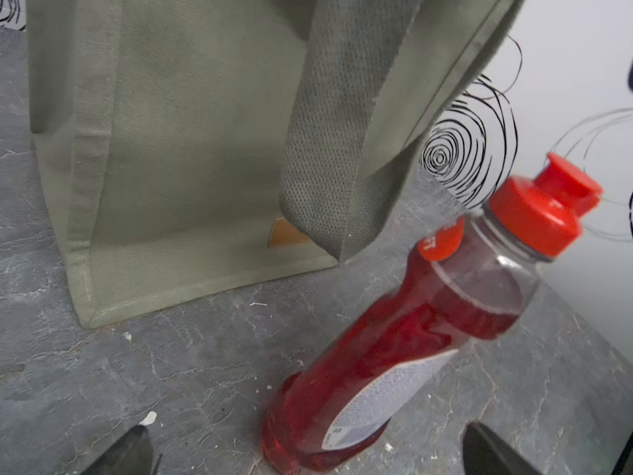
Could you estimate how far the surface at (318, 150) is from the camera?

Maybe 16 cm.

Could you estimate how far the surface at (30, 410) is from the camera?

Maybe 18 cm.

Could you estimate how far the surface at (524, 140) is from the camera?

Maybe 67 cm.

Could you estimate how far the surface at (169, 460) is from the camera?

Maybe 19 cm.

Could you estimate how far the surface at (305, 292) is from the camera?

Maybe 33 cm.

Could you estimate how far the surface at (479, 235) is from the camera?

Maybe 13 cm.

